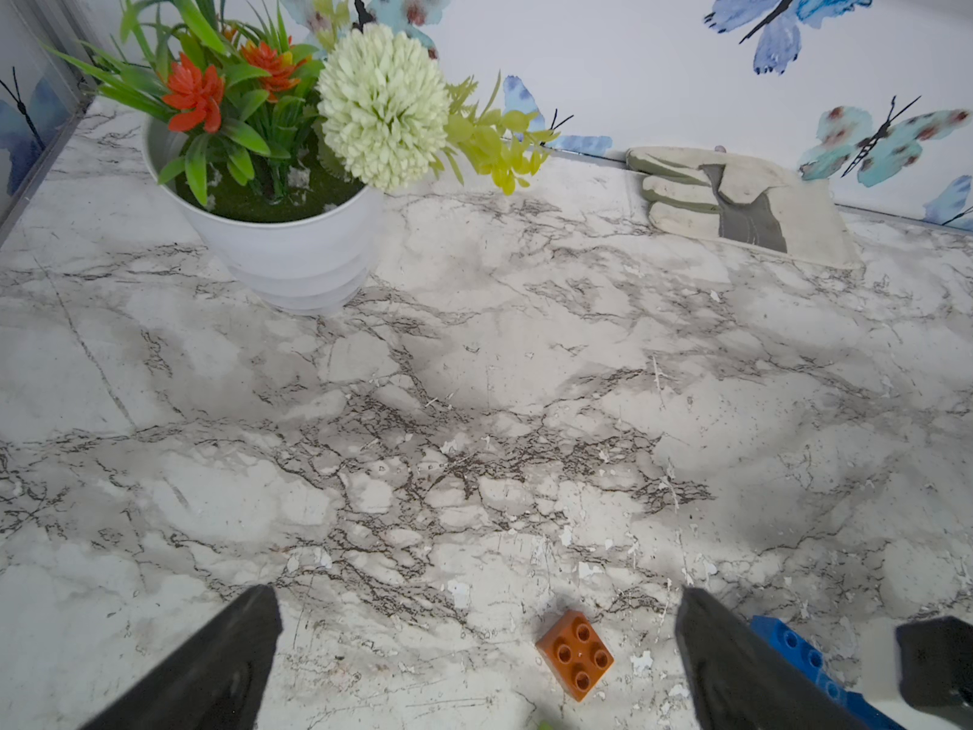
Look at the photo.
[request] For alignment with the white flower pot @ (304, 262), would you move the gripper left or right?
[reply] Going by the photo, left.
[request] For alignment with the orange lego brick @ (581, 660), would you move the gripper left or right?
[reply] Going by the photo, right.
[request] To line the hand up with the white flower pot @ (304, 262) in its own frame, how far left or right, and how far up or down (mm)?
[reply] You'd move 98 millimetres to the left and 33 millimetres up.
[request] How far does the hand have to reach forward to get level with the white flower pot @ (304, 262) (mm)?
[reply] Looks like 180 millimetres.
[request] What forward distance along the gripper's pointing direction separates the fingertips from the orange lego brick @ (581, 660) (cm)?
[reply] That'd be 8.1 centimetres.
